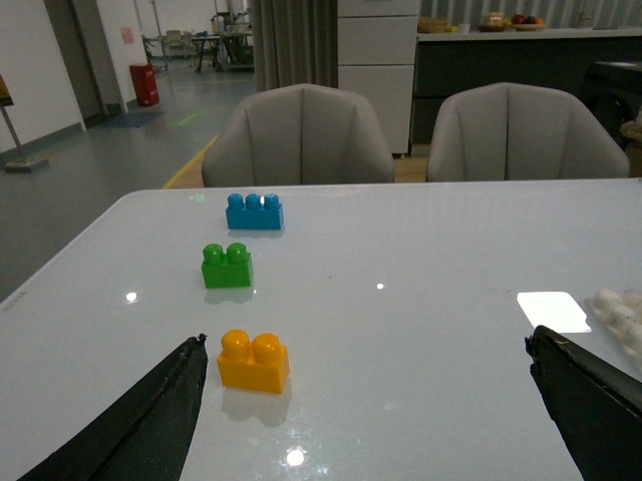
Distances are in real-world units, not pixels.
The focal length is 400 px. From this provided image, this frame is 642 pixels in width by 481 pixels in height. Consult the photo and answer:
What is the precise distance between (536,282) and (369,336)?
25.7cm

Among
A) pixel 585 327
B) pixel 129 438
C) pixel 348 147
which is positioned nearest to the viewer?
pixel 129 438

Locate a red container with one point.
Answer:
(144, 85)

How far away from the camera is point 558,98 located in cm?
100.1

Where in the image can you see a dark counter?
(522, 50)

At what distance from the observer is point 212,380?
41.8 centimetres

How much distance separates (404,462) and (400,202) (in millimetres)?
547

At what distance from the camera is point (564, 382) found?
8.6 centimetres

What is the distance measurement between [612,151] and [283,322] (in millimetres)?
906

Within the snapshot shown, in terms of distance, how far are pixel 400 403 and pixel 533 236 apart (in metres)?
0.425

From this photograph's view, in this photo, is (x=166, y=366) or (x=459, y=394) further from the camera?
(x=459, y=394)

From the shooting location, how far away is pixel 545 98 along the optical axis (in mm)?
1004

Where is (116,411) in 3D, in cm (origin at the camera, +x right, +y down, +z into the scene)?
(-3.8, 3.0, 7.3)

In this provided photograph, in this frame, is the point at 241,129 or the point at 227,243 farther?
the point at 241,129

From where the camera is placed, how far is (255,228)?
712 millimetres

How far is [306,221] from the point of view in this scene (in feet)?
2.425

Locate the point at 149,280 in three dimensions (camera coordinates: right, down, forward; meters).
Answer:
(-0.252, 0.049, 0.589)

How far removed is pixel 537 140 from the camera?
1.002 metres

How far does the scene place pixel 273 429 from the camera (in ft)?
1.201

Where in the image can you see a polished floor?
[110,150]
